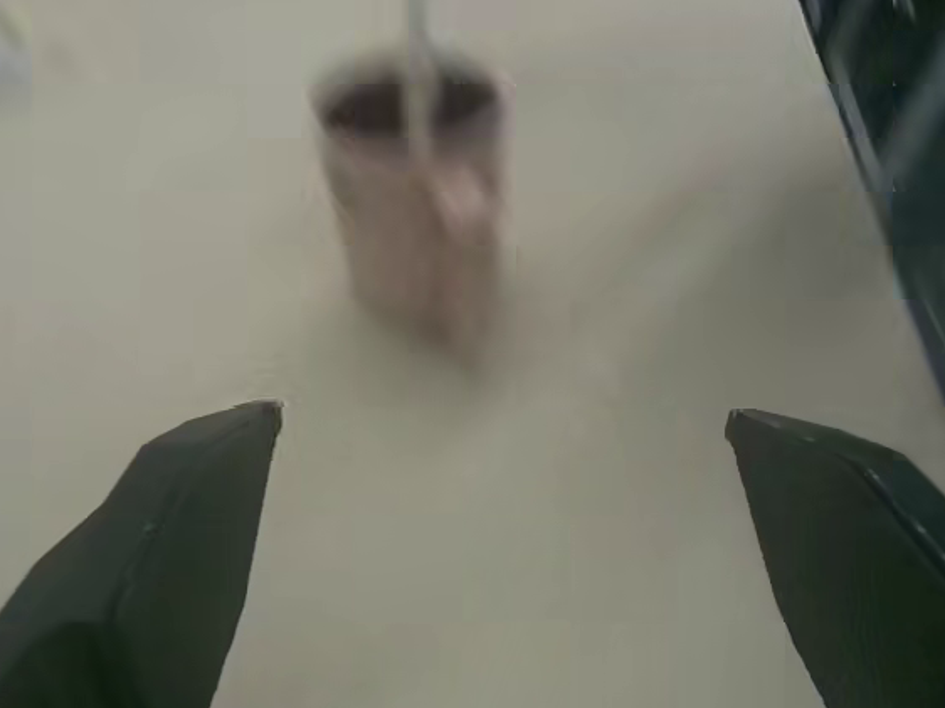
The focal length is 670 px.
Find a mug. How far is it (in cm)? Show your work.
Location: (414, 195)
Endpoints: (335, 204), (500, 204)
Span in pixels = 500 - 335 = 165 px
True span: about 7.0 cm
Distance from the camera = focal length * true span / span in pixels = 670 * 7.0 / 165 = 28.4 cm
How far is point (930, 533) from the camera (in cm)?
6.3
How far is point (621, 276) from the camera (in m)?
0.325
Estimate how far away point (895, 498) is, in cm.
6.7
